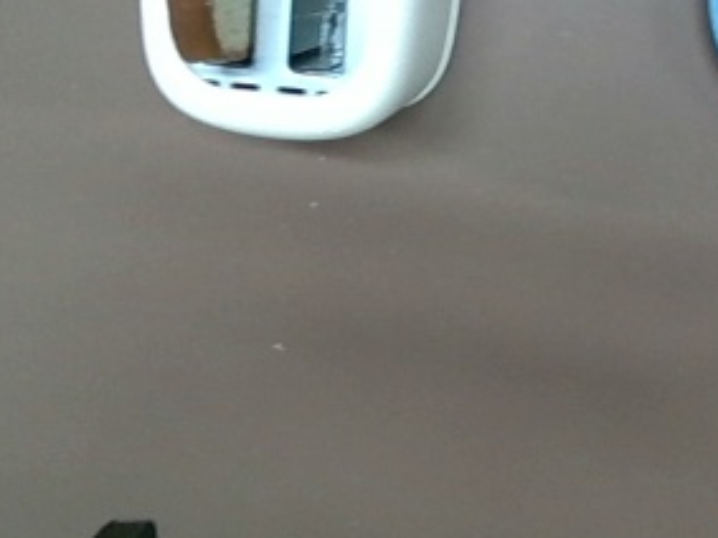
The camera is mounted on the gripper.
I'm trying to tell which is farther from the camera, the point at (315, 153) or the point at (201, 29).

The point at (315, 153)

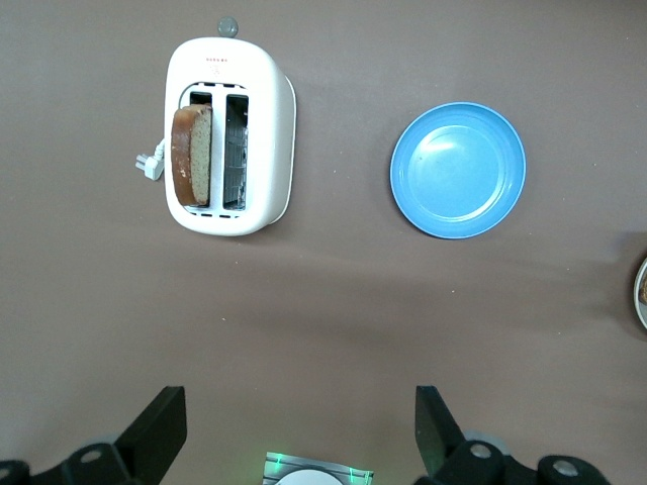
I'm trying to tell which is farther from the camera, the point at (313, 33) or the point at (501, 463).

The point at (313, 33)

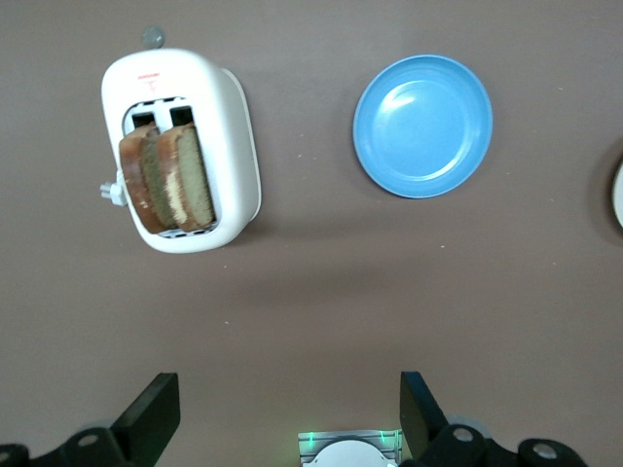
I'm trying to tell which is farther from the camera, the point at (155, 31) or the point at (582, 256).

The point at (582, 256)

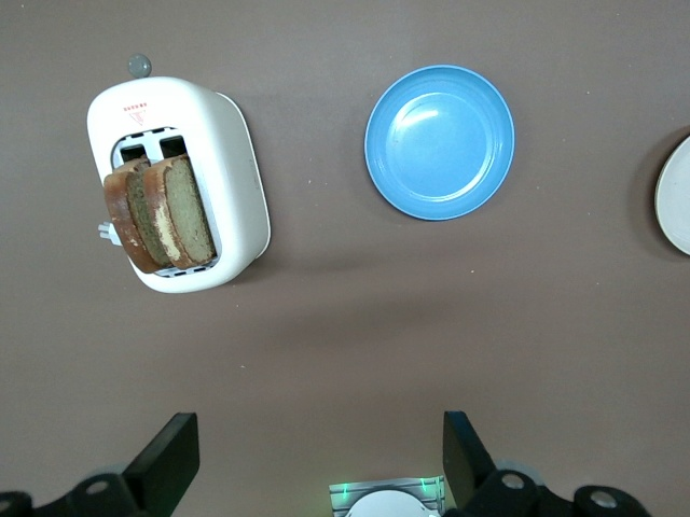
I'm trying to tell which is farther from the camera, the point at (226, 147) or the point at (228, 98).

The point at (228, 98)

